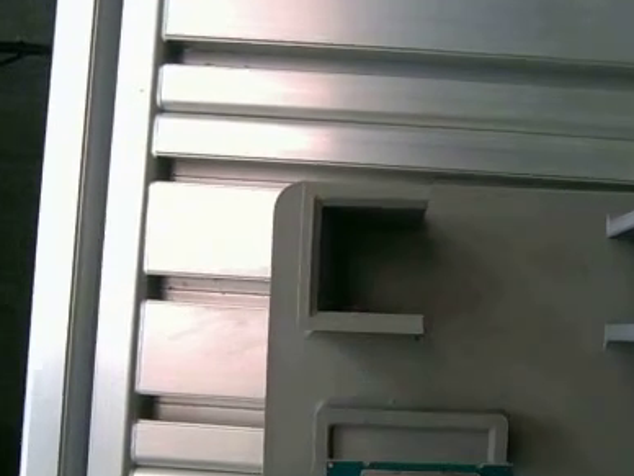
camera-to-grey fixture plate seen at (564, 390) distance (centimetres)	19.7
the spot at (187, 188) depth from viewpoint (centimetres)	22.5
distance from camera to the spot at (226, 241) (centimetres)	22.2
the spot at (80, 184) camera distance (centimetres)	22.8
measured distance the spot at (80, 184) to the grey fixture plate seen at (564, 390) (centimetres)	17.3
